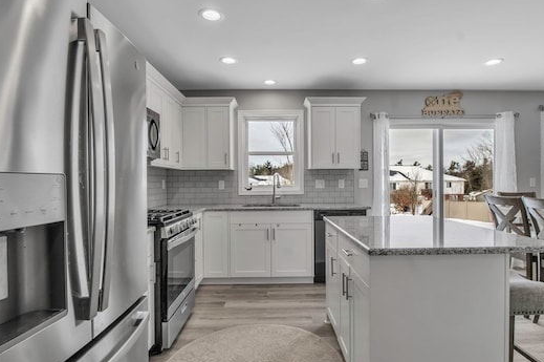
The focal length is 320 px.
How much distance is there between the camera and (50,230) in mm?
792

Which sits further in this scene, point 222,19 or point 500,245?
point 222,19

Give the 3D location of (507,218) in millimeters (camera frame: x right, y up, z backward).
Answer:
(1965, -316, -2583)

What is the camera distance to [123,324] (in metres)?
1.06

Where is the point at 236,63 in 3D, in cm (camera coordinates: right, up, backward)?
(-38, 127, -351)

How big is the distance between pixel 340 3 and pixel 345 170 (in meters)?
2.45

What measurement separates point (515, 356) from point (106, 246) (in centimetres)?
264

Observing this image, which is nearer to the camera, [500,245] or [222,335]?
[500,245]

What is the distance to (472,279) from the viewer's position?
4.55ft

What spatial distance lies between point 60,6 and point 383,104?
4.35m

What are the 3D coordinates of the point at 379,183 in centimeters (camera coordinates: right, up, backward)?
(154, -3, -447)

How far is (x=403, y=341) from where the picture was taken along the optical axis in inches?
54.2

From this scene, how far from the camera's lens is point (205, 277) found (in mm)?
3752

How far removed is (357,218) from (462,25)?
6.16 ft

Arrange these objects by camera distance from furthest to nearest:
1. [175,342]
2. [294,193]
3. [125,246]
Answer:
[294,193] → [175,342] → [125,246]

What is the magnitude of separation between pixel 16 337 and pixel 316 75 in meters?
3.74

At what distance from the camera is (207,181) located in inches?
176

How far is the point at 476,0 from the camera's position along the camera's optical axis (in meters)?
2.33

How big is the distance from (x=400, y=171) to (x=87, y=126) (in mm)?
4495

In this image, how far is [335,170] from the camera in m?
4.46

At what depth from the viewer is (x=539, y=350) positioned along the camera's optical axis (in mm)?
2127

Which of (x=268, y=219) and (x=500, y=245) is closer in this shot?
(x=500, y=245)

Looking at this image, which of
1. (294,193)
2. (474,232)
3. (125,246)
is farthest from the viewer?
(294,193)
